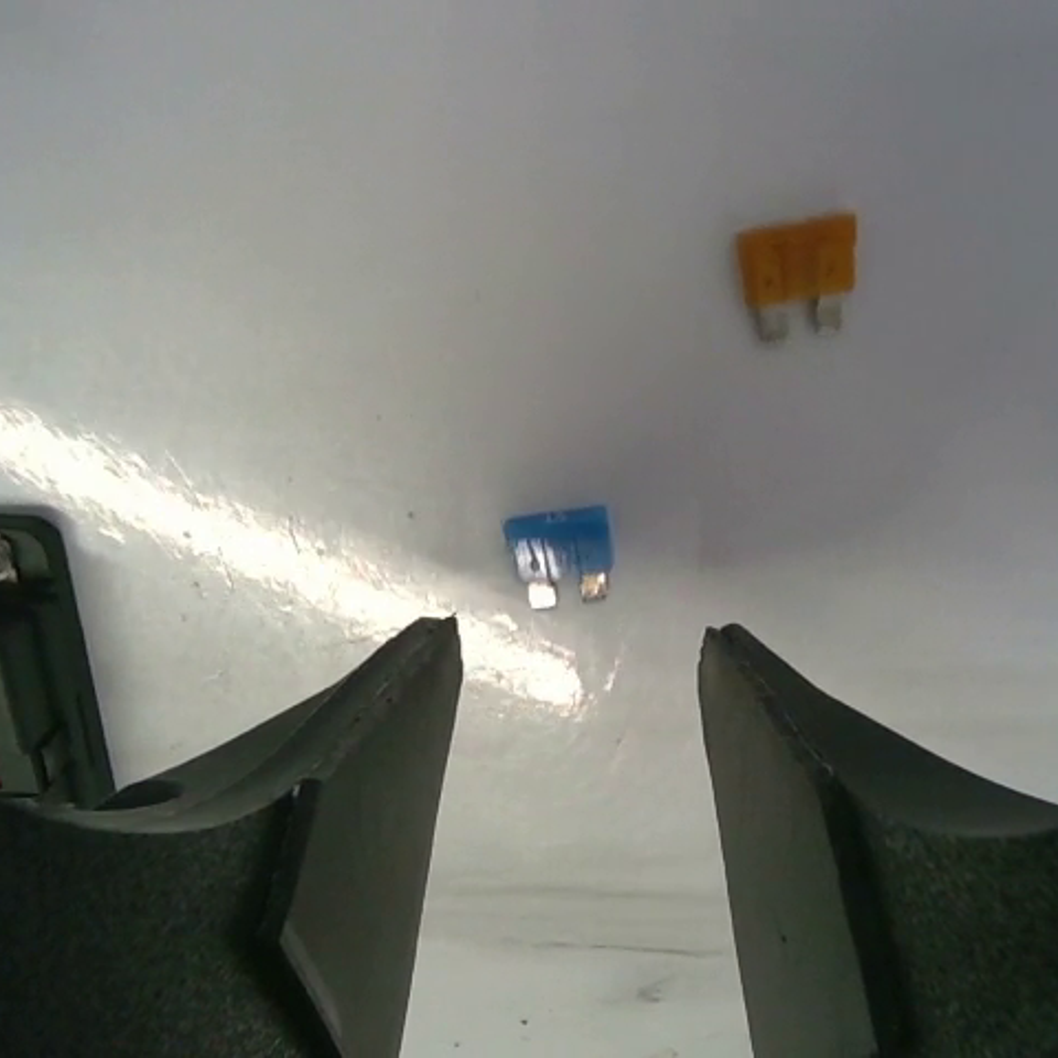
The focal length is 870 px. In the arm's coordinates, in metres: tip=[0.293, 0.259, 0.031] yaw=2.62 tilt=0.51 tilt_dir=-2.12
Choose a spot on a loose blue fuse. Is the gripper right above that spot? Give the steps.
Loose blue fuse: pixel (558, 545)
Spot straight below the gripper: (564, 587)
Offset right in the image ~ -0.001 m
Offset up in the image ~ 0.010 m
Image right, in the arm's axes = (cos(yaw), sin(yaw)) = (cos(2.62), sin(2.62)) = (-0.867, 0.498)
Image up, in the arm's axes = (-sin(yaw), cos(yaw)) = (-0.498, -0.867)
Move = offset right * image right + offset up * image up = -0.001 * (-0.867, 0.498) + 0.010 * (-0.498, -0.867) = (-0.004, -0.009) m
Goal = tip + move = (0.293, 0.259) + (-0.004, -0.009) = (0.289, 0.250) m
Distance to move = sqrt((-0.004)**2 + (-0.009)**2) = 0.010 m
Lined up (within 0.02 m)? 0.010 < 0.02, so yes
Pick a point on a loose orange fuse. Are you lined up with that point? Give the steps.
Loose orange fuse: pixel (796, 265)
Spot straight below the gripper: (564, 587)
Offset right in the image ~ 0.039 m
Offset up in the image ~ 0.061 m
Image right, in the arm's axes = (cos(yaw), sin(yaw)) = (cos(2.62), sin(2.62)) = (-0.867, 0.498)
Image up, in the arm's axes = (-sin(yaw), cos(yaw)) = (-0.498, -0.867)
Move = offset right * image right + offset up * image up = 0.039 * (-0.867, 0.498) + 0.061 * (-0.498, -0.867) = (-0.064, -0.033) m
Goal = tip + move = (0.293, 0.259) + (-0.064, -0.033) = (0.229, 0.226) m
Distance to move = sqrt((-0.064)**2 + (-0.033)**2) = 0.072 m
Lined up (within 0.02 m)? 0.072 >= 0.02, so no
